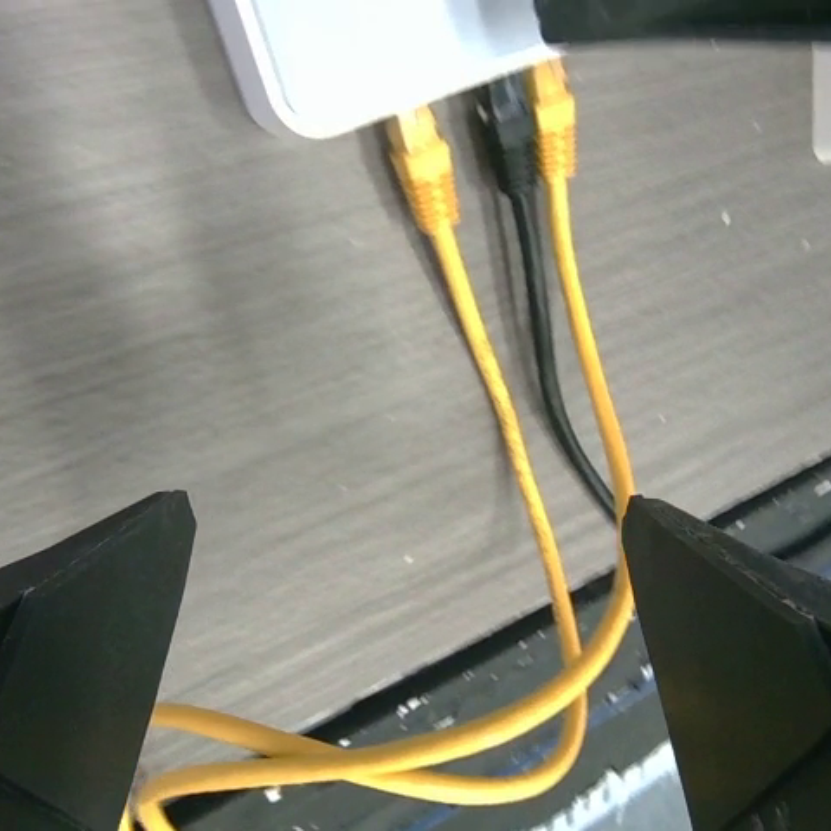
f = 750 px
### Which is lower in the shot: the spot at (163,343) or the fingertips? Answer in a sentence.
In the shot, the fingertips appear lower than the spot at (163,343).

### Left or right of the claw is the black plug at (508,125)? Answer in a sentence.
The side of the gripper that the black plug at (508,125) is on is the right.

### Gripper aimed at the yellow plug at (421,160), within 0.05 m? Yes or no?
yes

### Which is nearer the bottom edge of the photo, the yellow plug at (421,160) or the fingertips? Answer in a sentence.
The fingertips are nearer the bottom of the photo than the yellow plug at (421,160).

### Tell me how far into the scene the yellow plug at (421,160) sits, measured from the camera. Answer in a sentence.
The yellow plug at (421,160) appears at a camera distance of 0.196 m.

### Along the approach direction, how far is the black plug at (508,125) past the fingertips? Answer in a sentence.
Along the tool axis, the black plug at (508,125) sits beyond the tool tip by 0.113 m.

